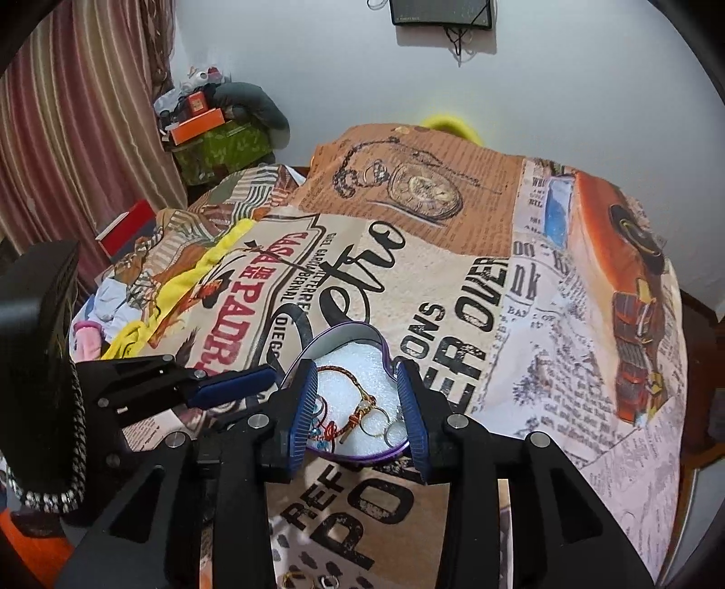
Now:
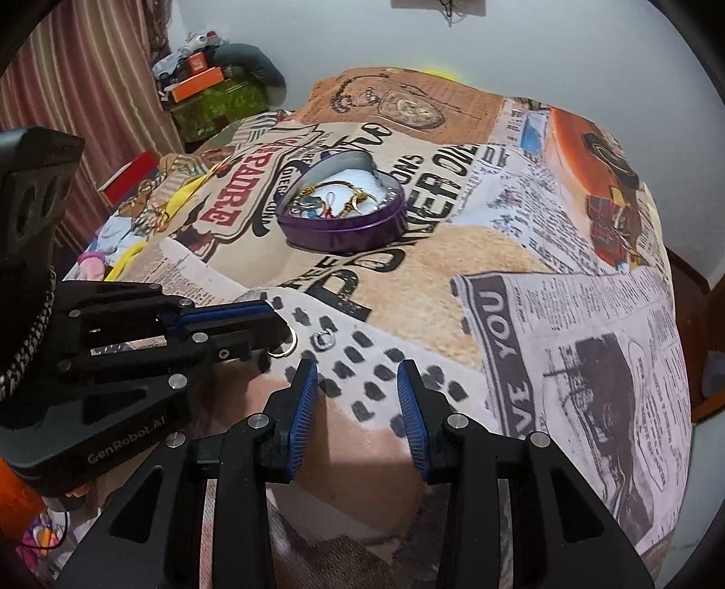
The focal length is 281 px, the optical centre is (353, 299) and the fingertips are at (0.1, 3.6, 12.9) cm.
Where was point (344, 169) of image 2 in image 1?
[348, 342]
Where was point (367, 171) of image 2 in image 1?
[374, 350]
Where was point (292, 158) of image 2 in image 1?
[286, 297]
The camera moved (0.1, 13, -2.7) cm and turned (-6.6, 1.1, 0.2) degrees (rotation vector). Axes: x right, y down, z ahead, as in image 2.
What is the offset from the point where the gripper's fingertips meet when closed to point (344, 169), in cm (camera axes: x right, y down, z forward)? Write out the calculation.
Match in image 1: (348, 342)
Lens distortion: too large to triangulate
Estimated depth ≈ 24.1 cm
Right of the camera ≈ -0.9 cm
Down from the camera ≈ -12.1 cm
Offset = (right, down, depth) − fingertips = (-0.9, -12.1, 24.1) − (0.1, 3.6, 12.9) = (-1.0, -15.7, 11.2) cm
Between the fingers? no
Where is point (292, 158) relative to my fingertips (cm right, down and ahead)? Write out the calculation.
Match in image 1: (286, 297)
Lens distortion: too large to triangulate
Estimated depth ≈ 28.5 cm
Right of the camera ≈ -6.9 cm
Down from the camera ≈ -16.1 cm
Offset = (right, down, depth) − fingertips = (-6.9, -16.1, 28.5) − (0.1, 3.6, 12.9) = (-7.0, -19.7, 15.6) cm
Between the fingers? no
